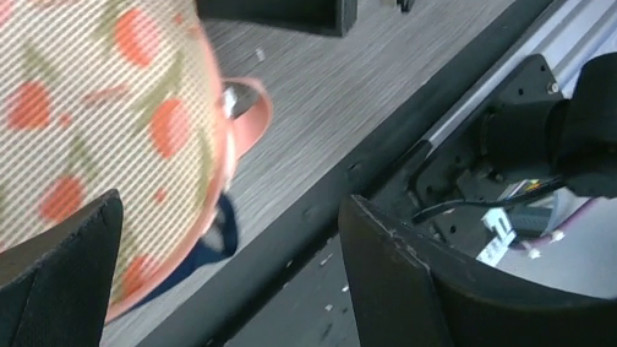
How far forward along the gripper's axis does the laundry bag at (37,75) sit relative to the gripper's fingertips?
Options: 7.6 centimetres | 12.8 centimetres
7.6 centimetres
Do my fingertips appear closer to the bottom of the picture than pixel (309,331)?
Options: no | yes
no
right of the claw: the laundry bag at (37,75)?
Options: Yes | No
No
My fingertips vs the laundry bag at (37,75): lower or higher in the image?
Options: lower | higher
lower
